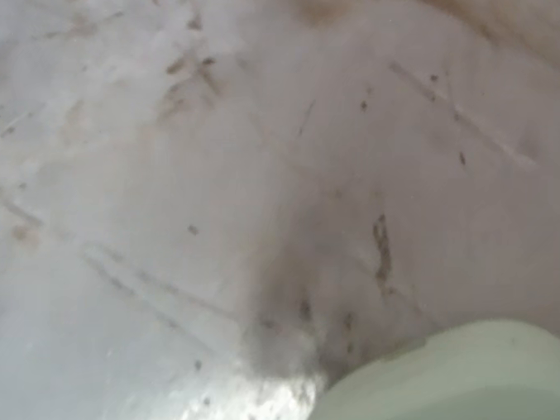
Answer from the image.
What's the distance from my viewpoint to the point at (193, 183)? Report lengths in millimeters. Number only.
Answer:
110
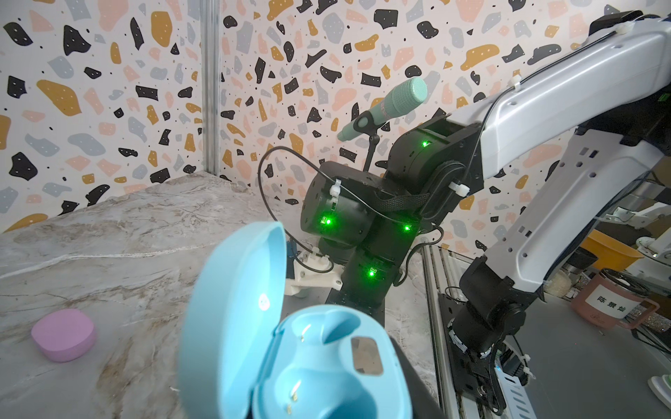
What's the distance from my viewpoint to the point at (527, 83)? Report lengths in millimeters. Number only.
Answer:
226
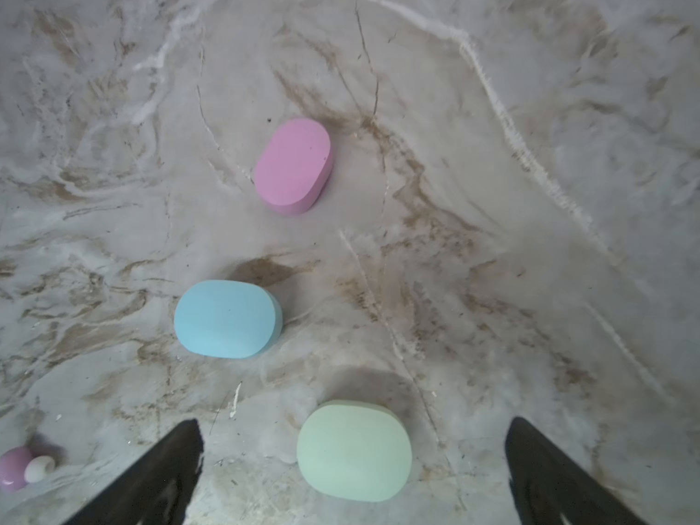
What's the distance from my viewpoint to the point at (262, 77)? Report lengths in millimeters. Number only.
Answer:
240
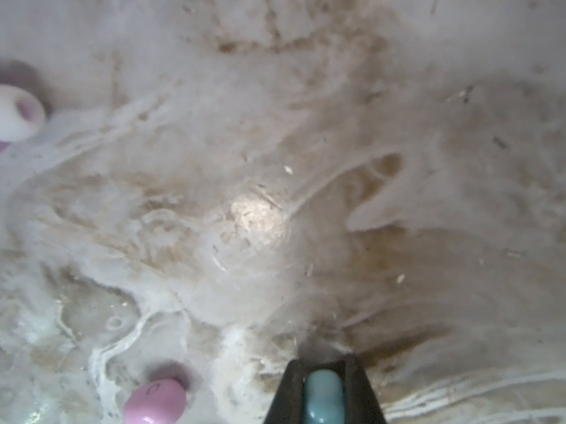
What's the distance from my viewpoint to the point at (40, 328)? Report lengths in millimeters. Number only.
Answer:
125
